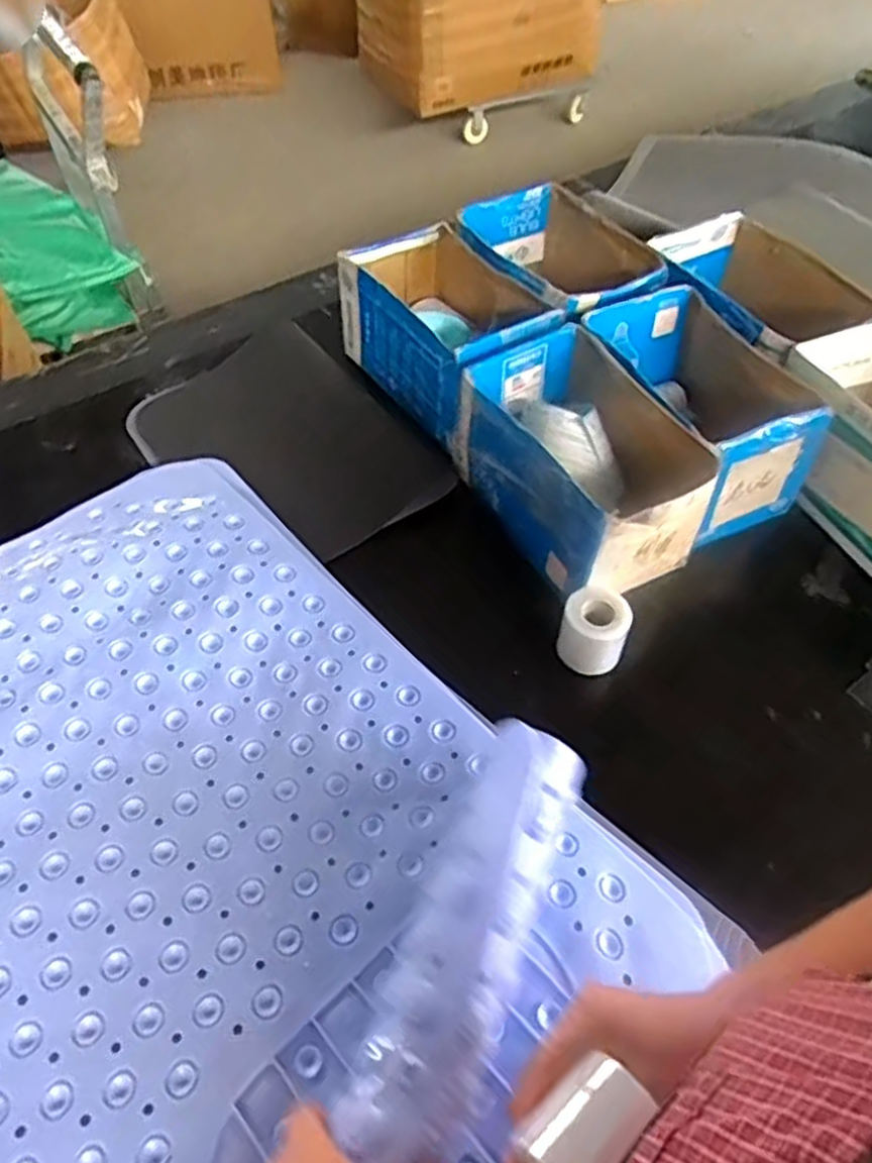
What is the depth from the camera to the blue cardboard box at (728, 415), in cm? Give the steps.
Edge pixels: (666, 287), (780, 515)
Physical span across the view ≈ 30.4 cm
Span in pixels = √((780 − 666)² + (515 − 287)²) = 255 px
Focal length ≈ 750 px
Depth = focal length × physical span ÷ span in pixels = 750 × 30.4 ÷ 255 = 89.4 cm
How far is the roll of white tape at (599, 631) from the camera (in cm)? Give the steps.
Edge pixels: (606, 589), (578, 675)
Physical span across the view ≈ 9.1 cm
Span in pixels = √((606 − 578)² + (675 − 589)²) = 90 px
Depth = focal length × physical span ÷ span in pixels = 750 × 9.1 ÷ 90 = 75.8 cm
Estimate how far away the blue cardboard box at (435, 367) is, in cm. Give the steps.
Edge pixels: (337, 259), (566, 319)
Physical span across the view ≈ 31.9 cm
Span in pixels = √((566 − 337)² + (319 − 259)²) = 237 px
Depth = focal length × physical span ÷ span in pixels = 750 × 31.9 ÷ 237 = 100.9 cm
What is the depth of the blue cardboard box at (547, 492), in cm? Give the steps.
Edge pixels: (468, 367), (683, 566)
Physical span across the view ≈ 32.8 cm
Span in pixels = √((683 − 468)² + (566 − 367)²) = 293 px
Depth = focal length × physical span ÷ span in pixels = 750 × 32.8 ÷ 293 = 84.0 cm
